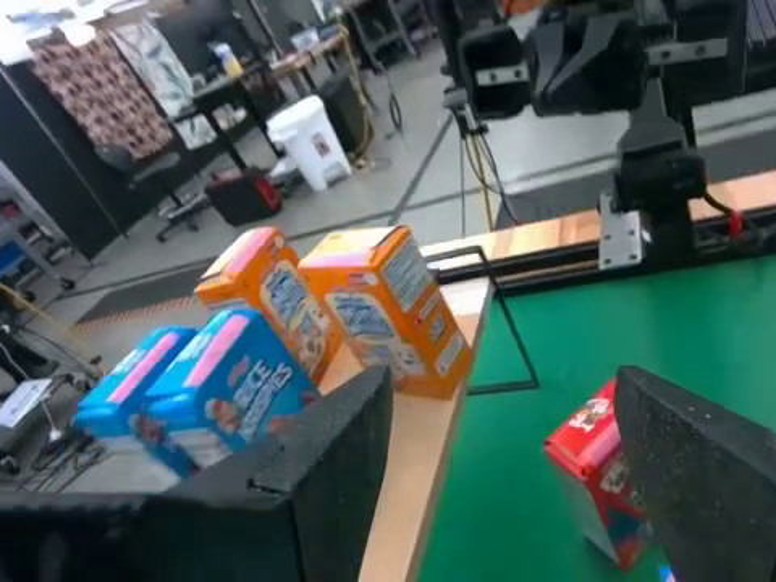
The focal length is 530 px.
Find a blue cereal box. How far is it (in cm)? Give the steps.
Location: (231, 387)
Endpoints: (170, 434), (281, 343)
Size in pixels = sqrt((281 - 170)^2 + (434 - 343)^2) = 144 px
Physical size ≈ 7.9 cm
Depth = focal length * physical size / size in pixels = 530 * 7.9 / 144 = 29.1 cm
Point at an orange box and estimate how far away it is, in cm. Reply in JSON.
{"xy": [364, 272], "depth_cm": 31.6}
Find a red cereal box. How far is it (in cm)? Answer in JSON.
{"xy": [584, 443], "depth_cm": 32.8}
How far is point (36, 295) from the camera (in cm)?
421.4
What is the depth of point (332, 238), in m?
0.36
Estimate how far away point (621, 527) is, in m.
0.35
